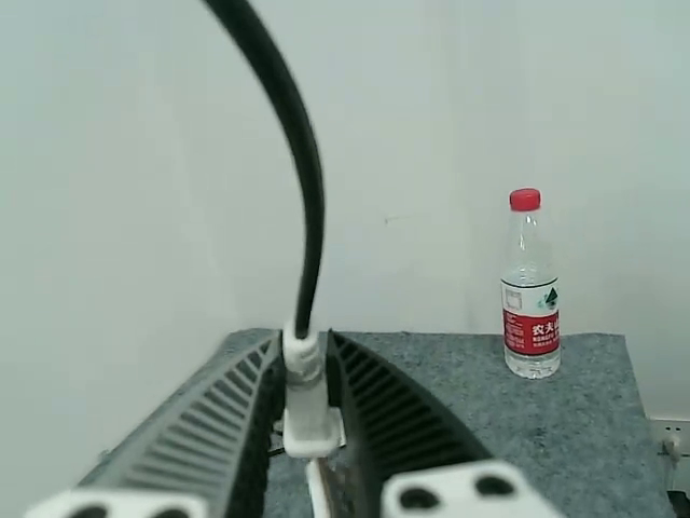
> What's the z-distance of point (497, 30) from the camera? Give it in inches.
22.3
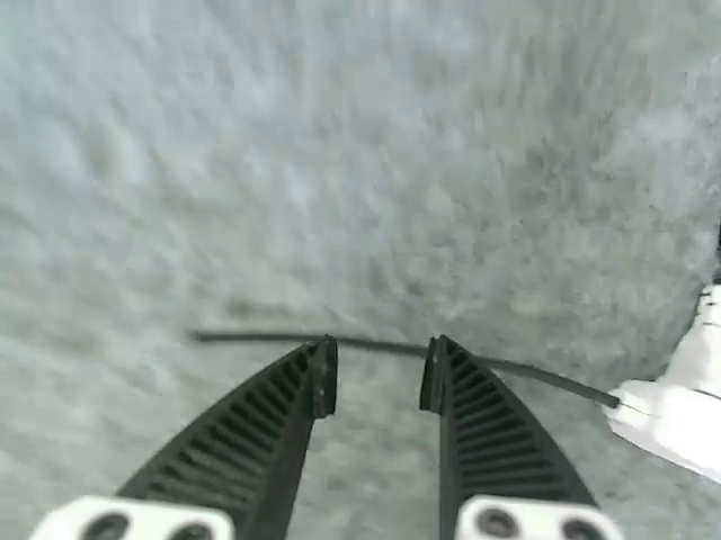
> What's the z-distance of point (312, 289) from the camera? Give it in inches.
6.1
